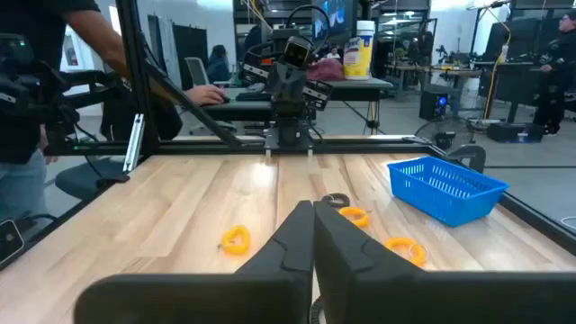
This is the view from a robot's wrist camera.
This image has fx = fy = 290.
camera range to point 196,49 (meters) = 4.905
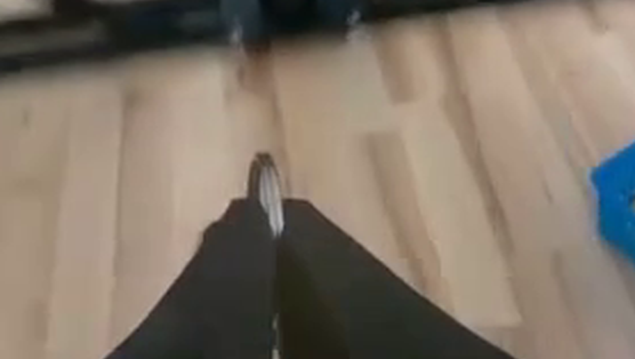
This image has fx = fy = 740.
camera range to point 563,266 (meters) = 0.538
